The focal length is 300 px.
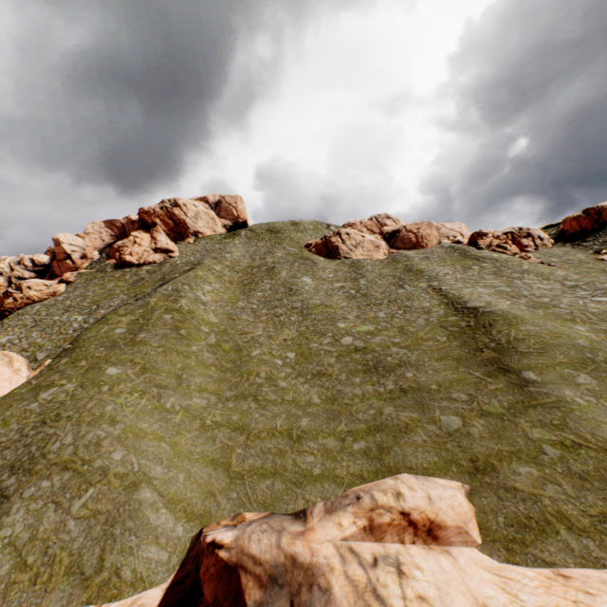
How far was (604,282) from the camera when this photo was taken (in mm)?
33188

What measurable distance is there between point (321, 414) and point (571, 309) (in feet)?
81.2

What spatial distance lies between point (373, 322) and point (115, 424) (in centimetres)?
2384

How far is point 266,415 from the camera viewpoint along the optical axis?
21.4 m

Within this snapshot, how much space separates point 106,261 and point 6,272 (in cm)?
2224

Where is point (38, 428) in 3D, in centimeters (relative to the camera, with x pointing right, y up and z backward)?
(-1594, -750, -1825)

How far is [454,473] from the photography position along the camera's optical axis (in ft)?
48.8

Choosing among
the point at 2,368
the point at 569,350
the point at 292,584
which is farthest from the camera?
the point at 2,368

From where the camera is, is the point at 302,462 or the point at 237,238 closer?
the point at 302,462

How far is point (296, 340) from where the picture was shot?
31.4 m

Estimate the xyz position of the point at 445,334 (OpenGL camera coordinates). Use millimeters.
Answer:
(12672, -2755, -27125)

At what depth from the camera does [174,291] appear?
123ft

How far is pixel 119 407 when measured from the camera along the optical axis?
19.7m

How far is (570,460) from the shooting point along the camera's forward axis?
13852 millimetres

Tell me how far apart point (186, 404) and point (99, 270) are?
53266 mm

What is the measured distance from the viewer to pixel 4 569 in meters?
11.5

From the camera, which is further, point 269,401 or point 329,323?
point 329,323

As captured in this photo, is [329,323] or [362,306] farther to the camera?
[362,306]

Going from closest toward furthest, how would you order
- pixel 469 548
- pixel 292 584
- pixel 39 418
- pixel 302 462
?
pixel 292 584, pixel 469 548, pixel 302 462, pixel 39 418

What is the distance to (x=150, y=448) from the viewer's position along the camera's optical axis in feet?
55.2

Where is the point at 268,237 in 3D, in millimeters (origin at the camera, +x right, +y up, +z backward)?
(-8041, 15312, -70500)

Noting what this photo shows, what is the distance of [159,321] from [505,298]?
116 ft

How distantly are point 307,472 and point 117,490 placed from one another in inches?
366
